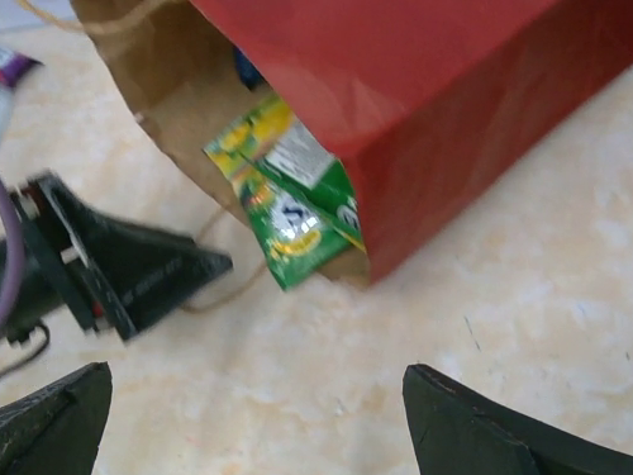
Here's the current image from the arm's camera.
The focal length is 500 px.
Looking down the gripper's axis, the fingertips are behind the green packet at (299, 164) by 21.3 cm.
Only counting the approach direction, the bag at (426, 110) is forward of the fingertip plane by 13.2 cm.
Measured against the claw, the green packet at (299, 164) lies right.
